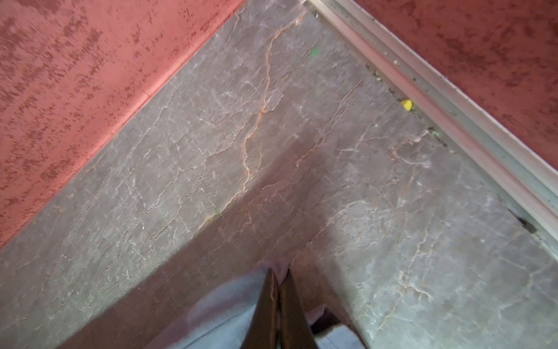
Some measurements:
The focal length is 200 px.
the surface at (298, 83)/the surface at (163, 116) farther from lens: surface at (163, 116)
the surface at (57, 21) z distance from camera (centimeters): 19
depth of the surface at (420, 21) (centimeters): 18
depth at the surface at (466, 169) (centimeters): 14
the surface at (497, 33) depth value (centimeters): 13
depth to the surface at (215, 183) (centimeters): 21
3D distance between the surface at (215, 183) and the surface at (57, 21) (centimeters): 21
